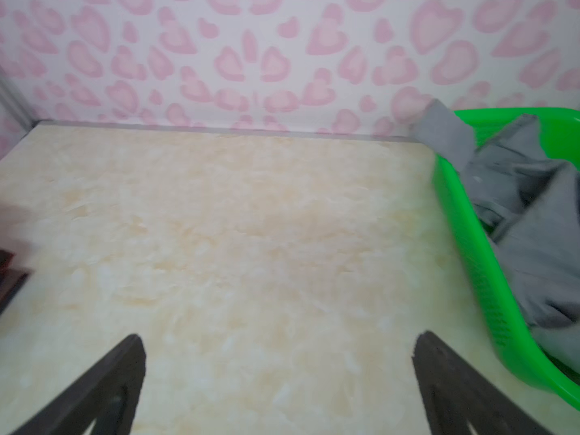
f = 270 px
### What lateral offset separates the green basket @ (480, 265) from the gripper's fingertips?
I need to move sideways to line up with the green basket @ (480, 265), and the move is 9 in right.

### How far must the jaws travel forward to reach the level of the green basket @ (480, 265)?
For the fingertips to be even with the green basket @ (480, 265), the arm must advance 7 in.

### if the hand moves 3.5 in straight ahead, does it still fall short of the crumpled grey shirt @ (572, 253)
(Y/N)
Y

